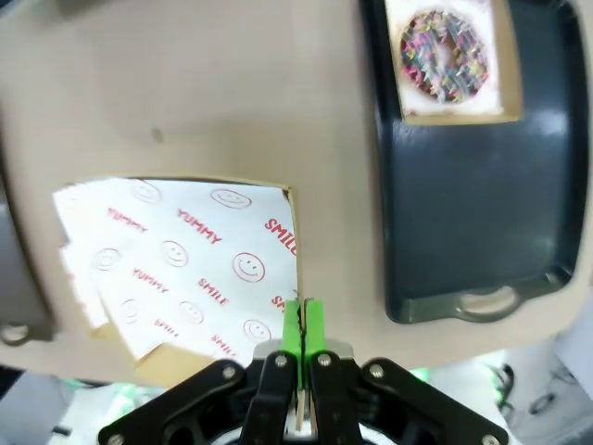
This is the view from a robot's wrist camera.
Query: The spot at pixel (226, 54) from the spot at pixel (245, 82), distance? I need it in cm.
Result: 3.7 cm
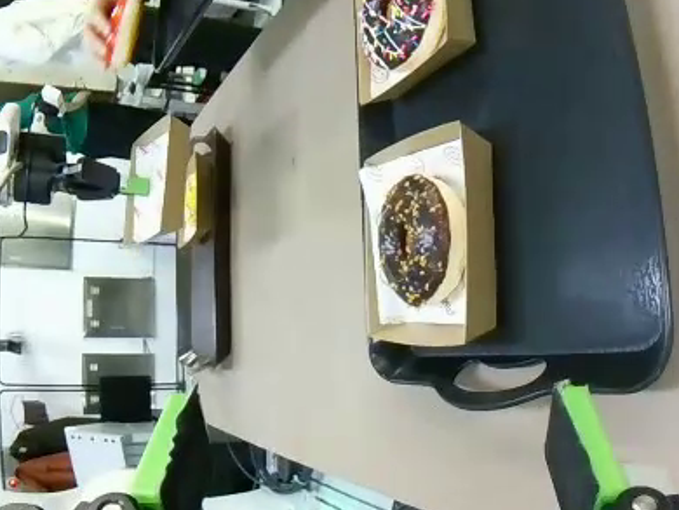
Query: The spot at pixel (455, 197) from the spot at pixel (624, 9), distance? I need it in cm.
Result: 16.1 cm
